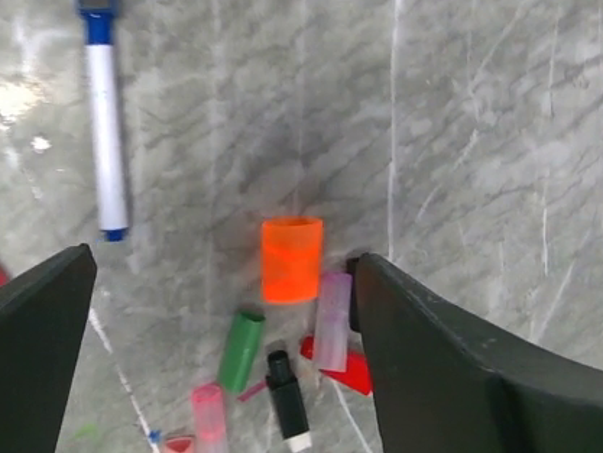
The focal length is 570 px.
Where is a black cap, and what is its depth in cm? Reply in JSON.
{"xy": [288, 395], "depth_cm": 22.6}
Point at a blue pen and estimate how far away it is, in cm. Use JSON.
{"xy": [97, 84], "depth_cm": 20.3}
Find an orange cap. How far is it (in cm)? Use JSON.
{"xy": [292, 259], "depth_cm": 21.7}
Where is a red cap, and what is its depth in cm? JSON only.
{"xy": [349, 374], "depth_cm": 23.2}
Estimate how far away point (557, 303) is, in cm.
26.1
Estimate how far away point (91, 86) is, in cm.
20.4
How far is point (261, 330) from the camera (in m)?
0.224
